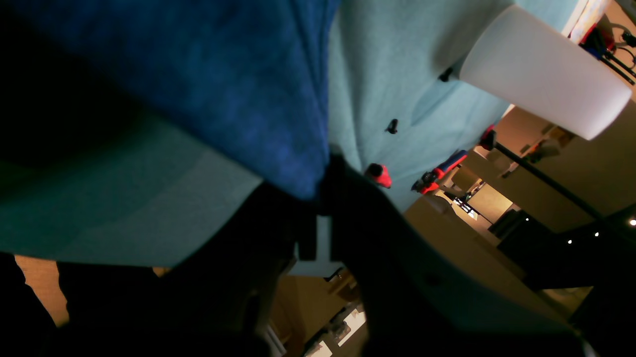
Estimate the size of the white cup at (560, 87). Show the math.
True span ≈ 13.8 cm
Opposite edges: (480, 36), (612, 121)
Apparent span = √((612 − 480)² + (121 − 36)²) = 157 px
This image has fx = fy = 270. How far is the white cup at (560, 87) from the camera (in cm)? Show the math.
Depth = focal length × true span / apparent span = 270 × 13.8 / 157 = 23.7 cm
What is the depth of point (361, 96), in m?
0.192
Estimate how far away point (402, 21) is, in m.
0.165
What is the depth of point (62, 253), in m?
0.118
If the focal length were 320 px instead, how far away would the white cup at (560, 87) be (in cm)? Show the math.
Depth = focal length × true span / apparent span = 320 × 13.8 / 157 = 28.1 cm
